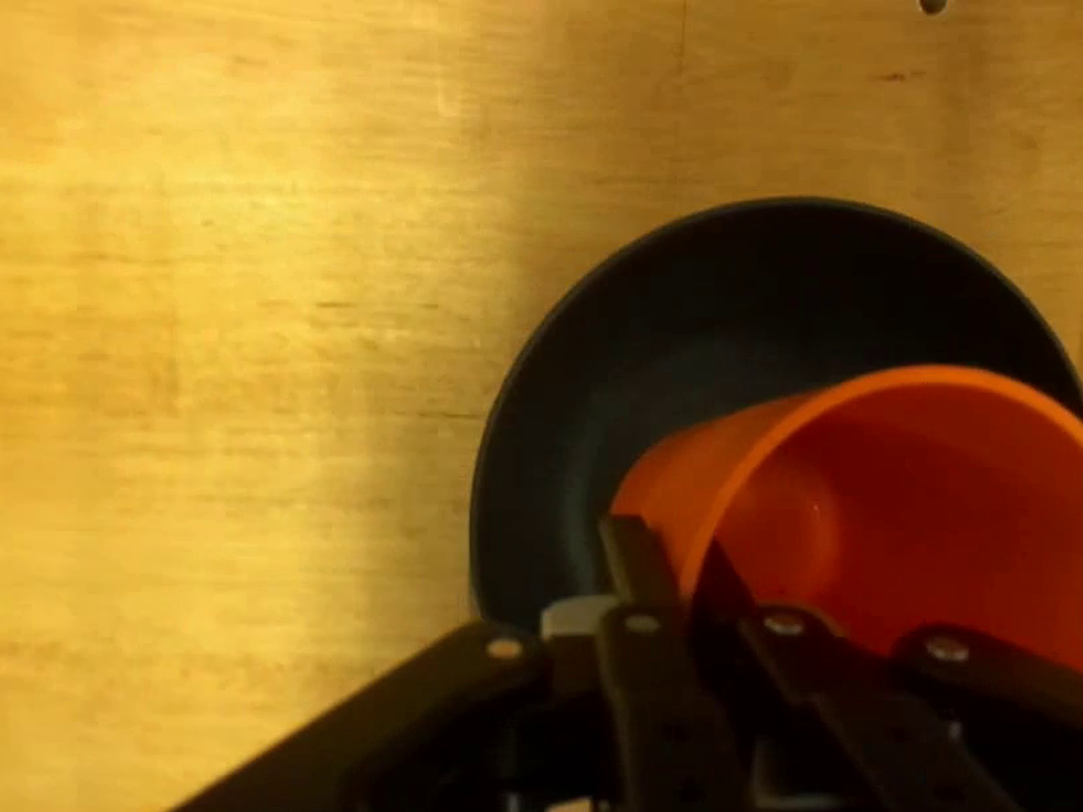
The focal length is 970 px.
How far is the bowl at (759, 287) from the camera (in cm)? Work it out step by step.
Actual span ≈ 14.7 cm
Edge pixels: (474, 473), (1001, 274)
Apparent span = √((1001 − 474)² + (473 − 274)²) = 563 px
Depth = focal length × actual span ÷ apparent span = 970 × 14.7 ÷ 563 = 25.3 cm
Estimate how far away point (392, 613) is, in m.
0.323
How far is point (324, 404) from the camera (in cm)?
31.7
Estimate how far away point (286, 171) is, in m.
0.312
